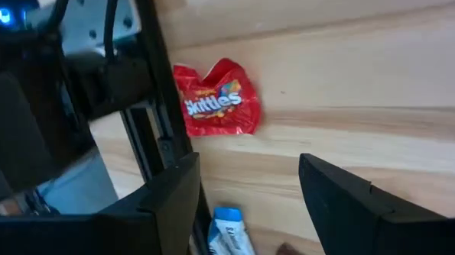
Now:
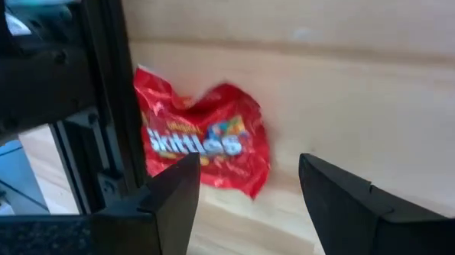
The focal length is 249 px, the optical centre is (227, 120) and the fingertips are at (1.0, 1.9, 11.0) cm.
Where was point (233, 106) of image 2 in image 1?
[231, 73]
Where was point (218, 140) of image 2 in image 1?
[226, 96]
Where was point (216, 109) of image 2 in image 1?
[222, 77]
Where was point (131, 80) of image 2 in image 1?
[171, 74]
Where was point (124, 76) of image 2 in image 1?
[167, 72]
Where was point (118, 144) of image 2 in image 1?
[168, 117]
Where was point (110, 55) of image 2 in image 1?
[158, 60]
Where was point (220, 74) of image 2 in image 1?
[220, 57]
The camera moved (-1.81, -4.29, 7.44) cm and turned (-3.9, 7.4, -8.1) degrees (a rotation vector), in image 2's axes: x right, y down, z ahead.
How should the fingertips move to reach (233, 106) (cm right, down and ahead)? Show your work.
Match in image 1: (231, 73)
Lens distortion: small
Without the rotation = (231, 73) rotated by (3.9, -7.4, 8.1) degrees = (207, 54)
Disparity in y = 54 − 106 = -52 px
Pixels from centre = 54 − 120 = -66 px
Depth = (focal length × move down − pixels from centre × move ahead) / disparity = (249 × (-4.29) − (-66) × 7.44) / (-52) = (-1068.21 − (-491.04)) / (-52) = -577.17 / (-52) = 11.1 cm
Right of the camera = (x − centre x) × depth / focal length = (233 − 227) × 11.1 / 249 = 0.3 cm
Down from the camera = (y − centre y) × depth / focal length = (106 − 120) × 11.1 / 249 = -0.6 cm
From the fingertips = (right, down, depth) − fingertips = (0.3, -0.6, 11.1) − (1.0, 1.9, 11.0) = (-0.7, -2.5, 0.1) cm
If I closed now, would that point be between the fingertips? no
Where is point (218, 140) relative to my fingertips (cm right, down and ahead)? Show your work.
Match in image 1: (226, 96)
Lens distortion: small
Without the rotation = (226, 96) rotated by (3.9, -7.4, 8.1) degrees = (198, 76)
Disparity in y = 76 − 140 = -64 px
Pixels from centre = 76 − 120 = -44 px
Depth = (focal length × move down − pixels from centre × move ahead) / disparity = (249 × (-4.29) − (-44) × 7.44) / (-64) = (-1068.21 − (-327.36)) / (-64) = -740.85 / (-64) = 11.6 cm
Right of the camera = (x − centre x) × depth / focal length = (218 − 227) × 11.6 / 249 = -0.4 cm
Down from the camera = (y − centre y) × depth / focal length = (140 − 120) × 11.6 / 249 = 0.9 cm
From the fingertips = (right, down, depth) − fingertips = (-0.4, 0.9, 11.6) − (1.0, 1.9, 11.0) = (-1.4, -1.0, 0.6) cm
If I closed now, would that point be between the fingertips? maybe
